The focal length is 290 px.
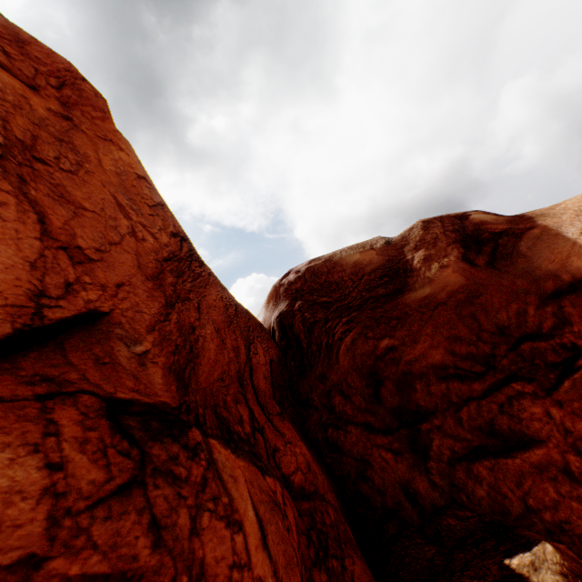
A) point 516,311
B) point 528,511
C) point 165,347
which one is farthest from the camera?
point 516,311

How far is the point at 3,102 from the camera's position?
19.1 feet

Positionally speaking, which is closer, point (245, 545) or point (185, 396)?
point (245, 545)

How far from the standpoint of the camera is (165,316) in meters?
6.67

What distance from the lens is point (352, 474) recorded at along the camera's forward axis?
972 cm

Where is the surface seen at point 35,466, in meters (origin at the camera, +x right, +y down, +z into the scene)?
(-2.44, 1.68, 2.78)

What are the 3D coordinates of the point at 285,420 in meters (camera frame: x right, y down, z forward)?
(-0.18, 3.98, 8.94)

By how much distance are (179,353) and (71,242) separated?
3.01 meters

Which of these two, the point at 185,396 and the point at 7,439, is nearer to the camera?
the point at 7,439

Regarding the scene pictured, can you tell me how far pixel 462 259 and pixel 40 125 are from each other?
12181 millimetres

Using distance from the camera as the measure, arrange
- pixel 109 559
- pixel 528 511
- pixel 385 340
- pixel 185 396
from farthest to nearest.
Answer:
pixel 385 340 > pixel 528 511 > pixel 185 396 > pixel 109 559

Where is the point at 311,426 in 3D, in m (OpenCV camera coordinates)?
(0.74, 4.89, 10.48)

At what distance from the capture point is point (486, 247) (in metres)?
10.2

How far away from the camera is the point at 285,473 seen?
262 inches

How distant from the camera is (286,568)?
4.34m

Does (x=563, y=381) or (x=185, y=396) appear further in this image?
(x=563, y=381)

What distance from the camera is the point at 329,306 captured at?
1244cm

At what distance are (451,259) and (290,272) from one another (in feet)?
23.9

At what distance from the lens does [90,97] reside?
26.2 feet

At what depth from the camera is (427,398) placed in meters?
8.39

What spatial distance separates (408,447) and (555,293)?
613cm

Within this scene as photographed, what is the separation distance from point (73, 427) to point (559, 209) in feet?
44.2

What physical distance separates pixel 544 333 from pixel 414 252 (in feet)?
16.4
